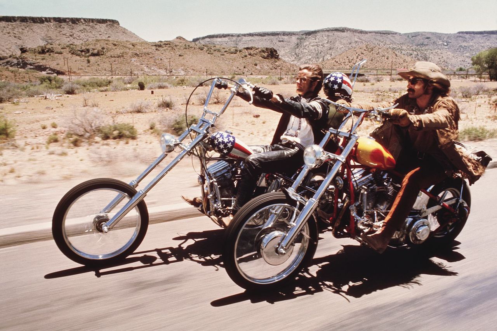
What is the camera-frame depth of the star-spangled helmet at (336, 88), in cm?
402.3
